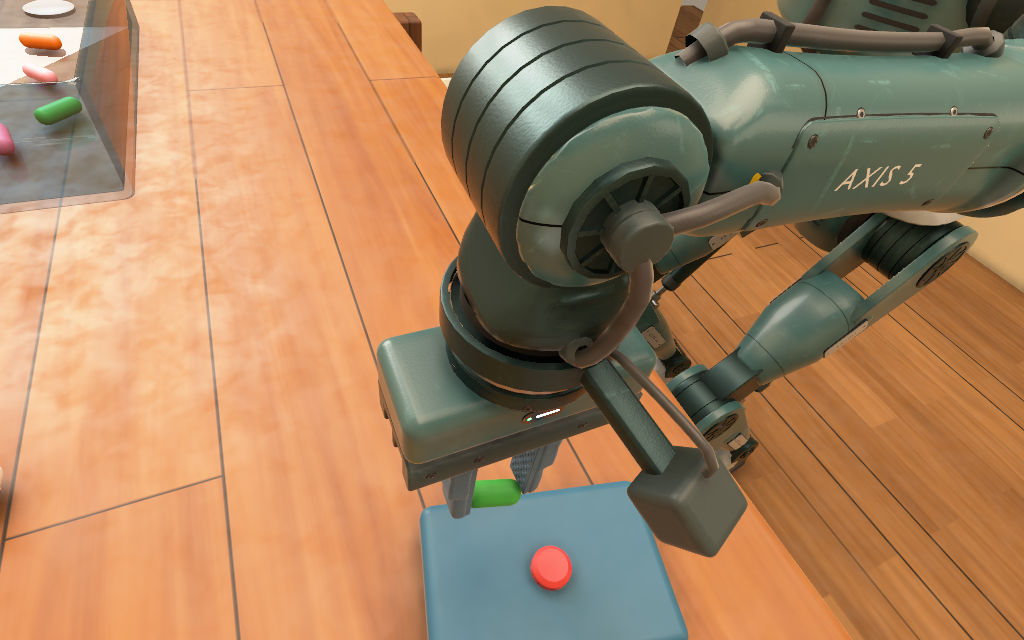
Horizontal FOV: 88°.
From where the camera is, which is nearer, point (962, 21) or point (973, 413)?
point (962, 21)

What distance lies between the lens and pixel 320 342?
0.484 m

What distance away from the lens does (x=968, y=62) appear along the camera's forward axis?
0.632ft

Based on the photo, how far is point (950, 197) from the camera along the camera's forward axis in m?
0.211

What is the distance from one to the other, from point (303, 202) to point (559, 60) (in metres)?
0.562

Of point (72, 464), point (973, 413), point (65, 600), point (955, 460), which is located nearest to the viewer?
point (65, 600)

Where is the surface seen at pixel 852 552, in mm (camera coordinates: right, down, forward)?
(746, 510, 1157)

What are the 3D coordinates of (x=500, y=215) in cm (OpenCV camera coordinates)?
(-0.3, -2.5, 12.7)

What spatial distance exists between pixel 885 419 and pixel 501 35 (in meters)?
1.672

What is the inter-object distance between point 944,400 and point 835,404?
1.155 ft

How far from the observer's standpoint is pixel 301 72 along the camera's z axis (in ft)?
2.758

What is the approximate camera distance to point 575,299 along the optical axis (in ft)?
0.523

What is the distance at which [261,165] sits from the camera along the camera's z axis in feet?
2.159

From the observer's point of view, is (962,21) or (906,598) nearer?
(962,21)

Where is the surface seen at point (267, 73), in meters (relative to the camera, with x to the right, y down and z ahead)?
(-0.382, -0.385, 0.824)

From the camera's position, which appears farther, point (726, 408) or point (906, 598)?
point (906, 598)

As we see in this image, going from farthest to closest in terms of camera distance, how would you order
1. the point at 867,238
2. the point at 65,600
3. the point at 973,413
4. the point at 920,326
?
1. the point at 920,326
2. the point at 973,413
3. the point at 867,238
4. the point at 65,600

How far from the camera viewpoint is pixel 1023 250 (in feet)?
6.169

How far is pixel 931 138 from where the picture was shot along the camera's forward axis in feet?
0.578

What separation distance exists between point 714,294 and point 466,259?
1.644 metres

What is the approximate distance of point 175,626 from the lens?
0.324m

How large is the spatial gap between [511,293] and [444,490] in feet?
0.565

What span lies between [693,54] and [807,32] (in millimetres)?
42
